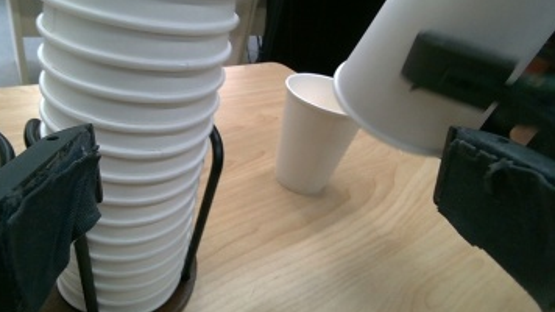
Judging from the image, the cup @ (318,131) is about 127 mm long.
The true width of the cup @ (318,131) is 68 mm.
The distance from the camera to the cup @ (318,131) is 318 mm.
